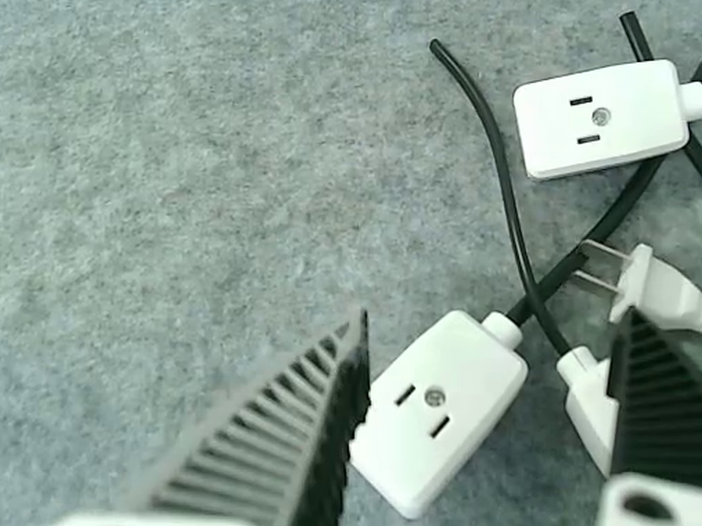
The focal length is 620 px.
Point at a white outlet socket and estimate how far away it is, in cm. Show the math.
Pixel: (438, 410)
Opposite edges: (369, 481), (508, 320)
Size in the image = √((508 − 369)² + (481 − 320)²) = 213 px
True size ≈ 5.7 cm
Distance from the camera = focal length × true size ÷ size in the image = 620 × 5.7 ÷ 213 = 16.6 cm
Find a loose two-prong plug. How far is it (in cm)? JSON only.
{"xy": [659, 294], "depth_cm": 17.8}
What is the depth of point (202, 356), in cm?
19.6
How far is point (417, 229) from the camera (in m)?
0.207
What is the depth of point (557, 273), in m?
0.188
